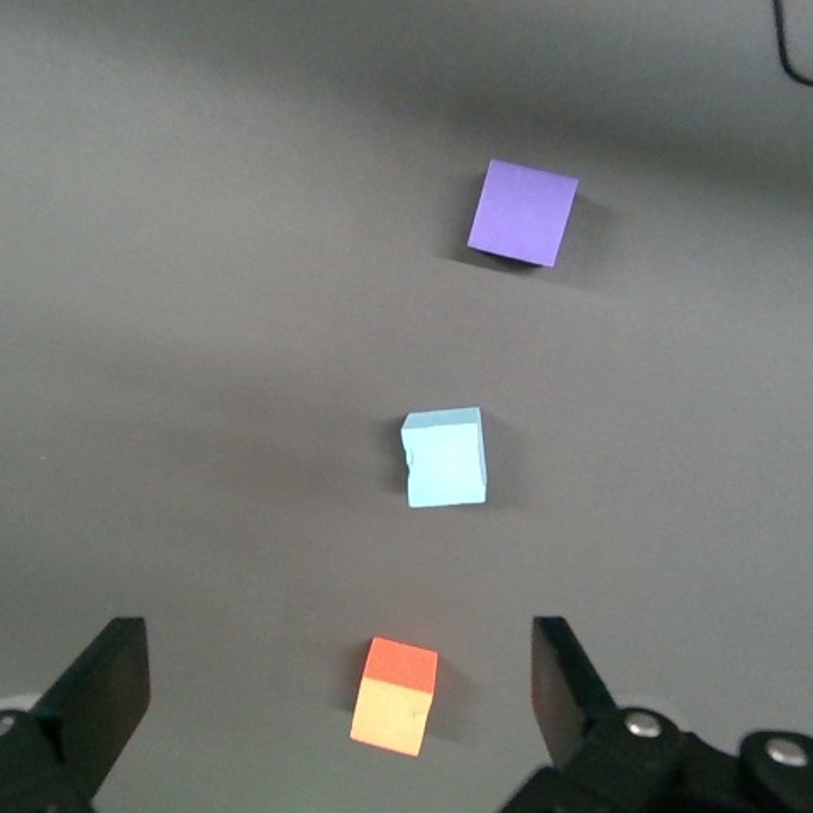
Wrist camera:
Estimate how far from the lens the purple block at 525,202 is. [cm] 45 centimetres
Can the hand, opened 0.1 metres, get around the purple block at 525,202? Yes
